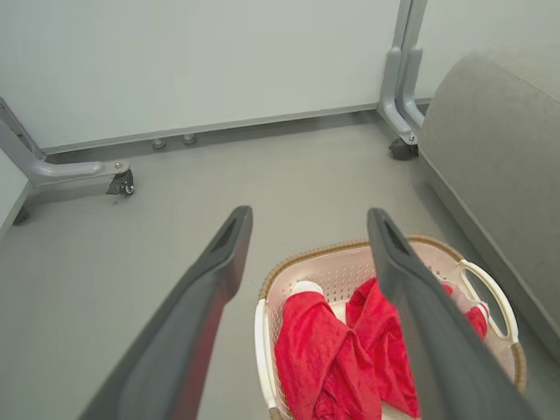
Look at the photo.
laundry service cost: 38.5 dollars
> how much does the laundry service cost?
the laundry service costs 38.5 dollars.
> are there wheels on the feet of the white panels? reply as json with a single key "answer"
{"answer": "yes"}
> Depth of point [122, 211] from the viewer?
70.3 centimeters.
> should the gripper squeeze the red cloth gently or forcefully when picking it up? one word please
gently
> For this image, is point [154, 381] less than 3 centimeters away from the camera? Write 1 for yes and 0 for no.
0
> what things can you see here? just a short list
basket, red fabric, white panels, casters, grey upholstered furniture, gripper fingers
